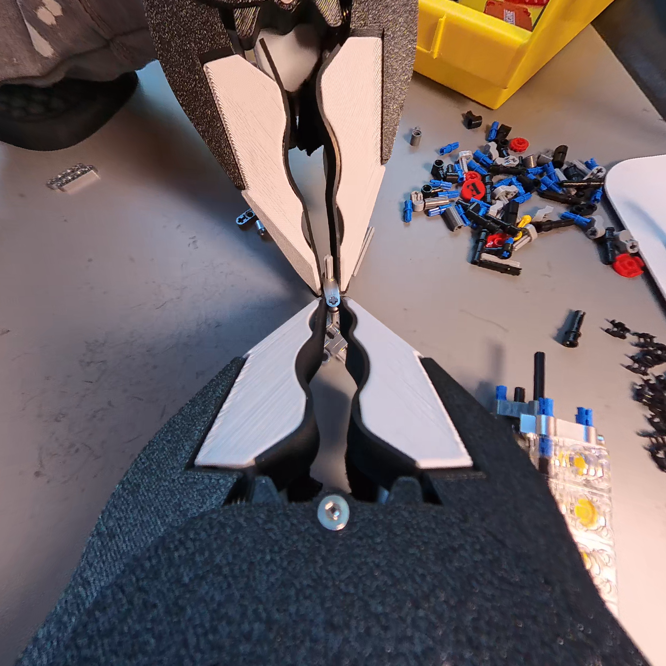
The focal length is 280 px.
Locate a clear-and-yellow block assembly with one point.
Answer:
[576, 468]

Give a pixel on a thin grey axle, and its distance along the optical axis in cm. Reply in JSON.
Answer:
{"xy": [328, 266], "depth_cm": 14.7}

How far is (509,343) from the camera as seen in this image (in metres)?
0.164

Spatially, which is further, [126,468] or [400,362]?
[126,468]

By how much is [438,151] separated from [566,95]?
0.123m

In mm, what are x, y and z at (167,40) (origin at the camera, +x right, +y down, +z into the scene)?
(-55, -97, 93)

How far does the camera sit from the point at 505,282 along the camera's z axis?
17.7 cm

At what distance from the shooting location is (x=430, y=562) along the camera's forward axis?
4.6cm

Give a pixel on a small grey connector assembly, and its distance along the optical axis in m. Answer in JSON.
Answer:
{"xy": [335, 342], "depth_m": 0.163}

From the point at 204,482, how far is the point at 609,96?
376mm

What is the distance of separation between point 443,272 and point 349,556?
0.560 feet

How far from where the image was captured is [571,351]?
0.527 ft

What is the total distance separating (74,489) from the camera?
0.150 meters

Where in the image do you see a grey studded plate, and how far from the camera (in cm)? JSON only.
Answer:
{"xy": [71, 178], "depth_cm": 22.3}

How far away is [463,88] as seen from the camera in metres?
0.228

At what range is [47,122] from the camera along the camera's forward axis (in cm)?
23.0

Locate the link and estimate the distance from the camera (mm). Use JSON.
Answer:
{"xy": [331, 297], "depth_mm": 145}

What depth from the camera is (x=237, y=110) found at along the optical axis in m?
0.105

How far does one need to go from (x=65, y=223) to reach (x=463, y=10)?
1.057ft

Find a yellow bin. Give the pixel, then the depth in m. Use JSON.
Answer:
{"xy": [479, 47], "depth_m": 0.190}

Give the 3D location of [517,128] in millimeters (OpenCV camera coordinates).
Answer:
(146, -162, 221)

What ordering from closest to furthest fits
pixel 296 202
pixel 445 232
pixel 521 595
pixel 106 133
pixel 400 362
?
pixel 521 595
pixel 400 362
pixel 296 202
pixel 445 232
pixel 106 133

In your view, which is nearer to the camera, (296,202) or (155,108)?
(296,202)
